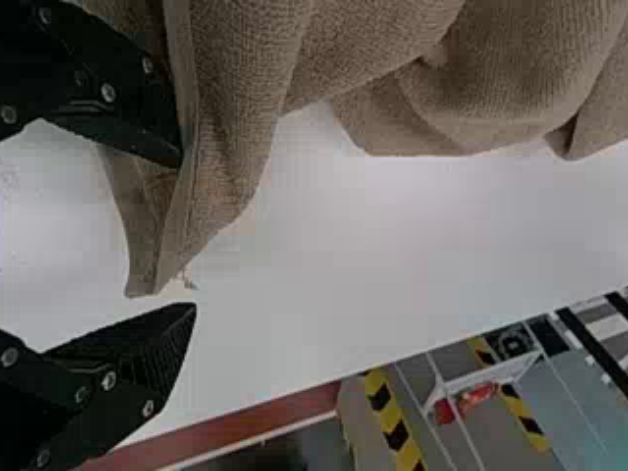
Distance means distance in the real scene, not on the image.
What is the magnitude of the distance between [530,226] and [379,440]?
1.931 meters

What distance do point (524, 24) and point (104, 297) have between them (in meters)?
0.264

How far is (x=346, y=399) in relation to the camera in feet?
8.081

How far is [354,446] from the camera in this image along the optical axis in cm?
248.6

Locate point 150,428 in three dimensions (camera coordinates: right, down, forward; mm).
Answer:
(-147, 175, 397)

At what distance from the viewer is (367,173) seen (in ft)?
0.867

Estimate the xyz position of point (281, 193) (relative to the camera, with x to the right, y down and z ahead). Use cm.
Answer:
(-1.8, -2.5, 25.3)

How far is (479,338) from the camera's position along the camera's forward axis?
230.1 cm

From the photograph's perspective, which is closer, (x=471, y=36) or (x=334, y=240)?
(x=471, y=36)

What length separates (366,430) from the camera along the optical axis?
86.85 inches

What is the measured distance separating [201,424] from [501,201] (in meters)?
2.342

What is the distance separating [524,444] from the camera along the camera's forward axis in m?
1.921

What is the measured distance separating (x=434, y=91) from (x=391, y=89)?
2.1 centimetres

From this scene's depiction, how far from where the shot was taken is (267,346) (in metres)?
0.370

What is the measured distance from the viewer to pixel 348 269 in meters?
0.329

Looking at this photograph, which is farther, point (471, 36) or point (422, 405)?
point (422, 405)

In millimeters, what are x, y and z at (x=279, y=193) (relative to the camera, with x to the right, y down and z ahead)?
(-20, -25, 253)

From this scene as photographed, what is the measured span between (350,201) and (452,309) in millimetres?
227

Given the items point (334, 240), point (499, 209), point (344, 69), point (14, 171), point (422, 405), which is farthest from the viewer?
point (422, 405)

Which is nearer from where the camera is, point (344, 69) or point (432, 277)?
point (344, 69)

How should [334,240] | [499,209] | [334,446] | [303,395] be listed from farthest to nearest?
[334,446] > [303,395] > [499,209] > [334,240]

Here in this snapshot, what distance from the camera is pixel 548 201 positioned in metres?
0.358

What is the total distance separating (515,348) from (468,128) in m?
2.438
